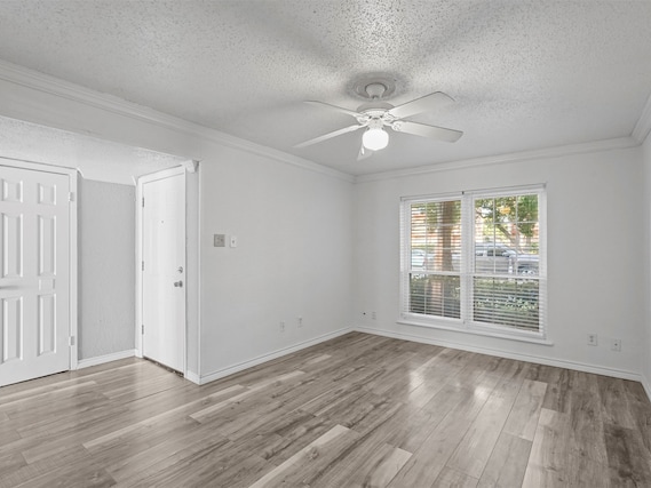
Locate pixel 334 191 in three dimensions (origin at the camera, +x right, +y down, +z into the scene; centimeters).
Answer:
(15, -79, 519)

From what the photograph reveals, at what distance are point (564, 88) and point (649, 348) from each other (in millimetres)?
2537

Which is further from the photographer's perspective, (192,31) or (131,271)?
(131,271)

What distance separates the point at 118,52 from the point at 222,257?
2.01m

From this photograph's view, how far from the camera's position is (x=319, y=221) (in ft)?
16.2

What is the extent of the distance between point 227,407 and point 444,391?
6.39 feet

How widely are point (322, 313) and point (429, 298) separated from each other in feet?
5.11

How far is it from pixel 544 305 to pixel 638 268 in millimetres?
972

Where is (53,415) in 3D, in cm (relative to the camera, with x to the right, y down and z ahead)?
(-215, 136, 282)

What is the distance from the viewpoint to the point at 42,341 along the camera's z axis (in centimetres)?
368

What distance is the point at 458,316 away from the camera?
4602mm

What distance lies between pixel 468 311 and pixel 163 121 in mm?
4118

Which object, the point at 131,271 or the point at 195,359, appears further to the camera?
the point at 131,271

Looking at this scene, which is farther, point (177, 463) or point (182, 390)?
point (182, 390)

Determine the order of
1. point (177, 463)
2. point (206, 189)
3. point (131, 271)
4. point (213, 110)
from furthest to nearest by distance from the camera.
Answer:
point (131, 271) > point (206, 189) > point (213, 110) > point (177, 463)

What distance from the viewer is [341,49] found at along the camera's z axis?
2.00 m

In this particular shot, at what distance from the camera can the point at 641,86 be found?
92.2 inches

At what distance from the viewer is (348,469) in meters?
2.08

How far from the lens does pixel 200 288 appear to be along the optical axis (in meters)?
3.46

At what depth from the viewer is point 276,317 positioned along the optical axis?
425cm

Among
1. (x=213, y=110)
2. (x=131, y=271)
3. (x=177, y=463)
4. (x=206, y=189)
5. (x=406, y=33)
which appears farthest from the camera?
(x=131, y=271)

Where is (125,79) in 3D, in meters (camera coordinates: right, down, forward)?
(-1.39, -1.15, 2.46)

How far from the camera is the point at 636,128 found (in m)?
3.10
